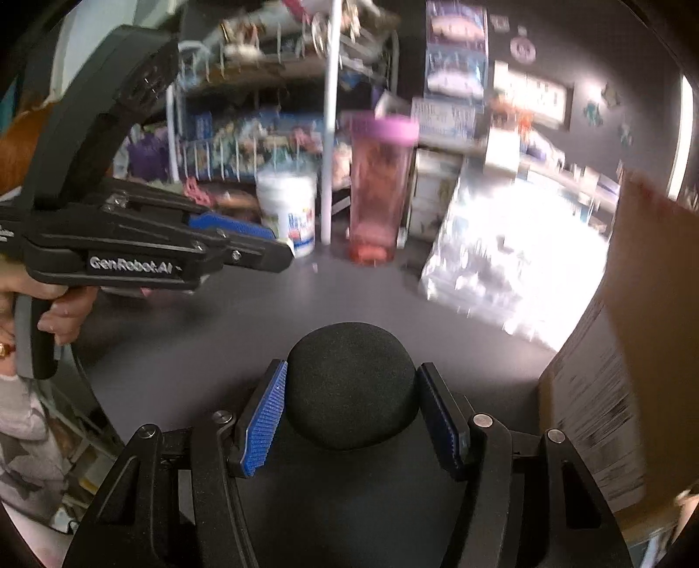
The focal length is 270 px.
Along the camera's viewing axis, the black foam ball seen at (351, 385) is 11.2 centimetres out.
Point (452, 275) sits 26.6 centimetres from the camera.
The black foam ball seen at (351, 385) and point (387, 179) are 20.9 centimetres apart.
